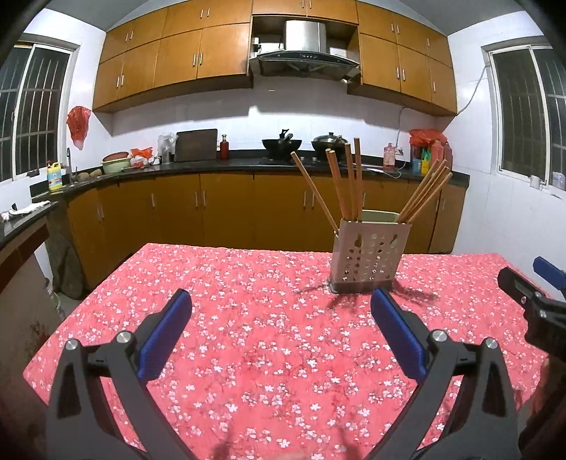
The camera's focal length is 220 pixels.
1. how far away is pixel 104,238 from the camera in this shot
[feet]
4.0
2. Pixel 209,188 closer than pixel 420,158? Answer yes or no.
Yes
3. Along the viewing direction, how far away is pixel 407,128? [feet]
6.0
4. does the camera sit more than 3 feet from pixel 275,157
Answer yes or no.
Yes
